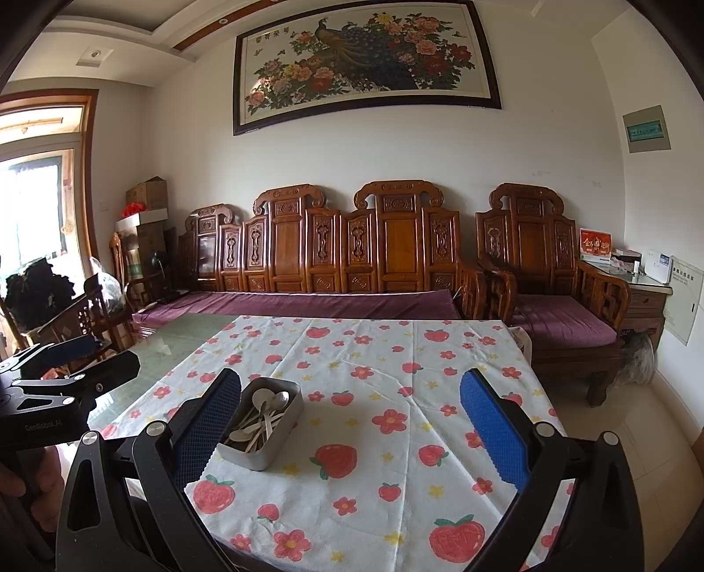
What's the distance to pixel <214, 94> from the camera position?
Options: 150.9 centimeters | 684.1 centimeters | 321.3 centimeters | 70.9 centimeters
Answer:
150.9 centimeters
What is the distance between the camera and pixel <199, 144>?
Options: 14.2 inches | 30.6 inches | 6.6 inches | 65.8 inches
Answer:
65.8 inches
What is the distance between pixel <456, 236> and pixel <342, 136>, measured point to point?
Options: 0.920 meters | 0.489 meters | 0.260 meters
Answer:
0.920 meters
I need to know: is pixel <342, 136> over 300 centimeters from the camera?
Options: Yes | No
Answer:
No
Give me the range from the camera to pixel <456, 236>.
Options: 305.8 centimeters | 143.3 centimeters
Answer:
143.3 centimeters
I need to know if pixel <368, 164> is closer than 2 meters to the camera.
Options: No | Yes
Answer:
Yes
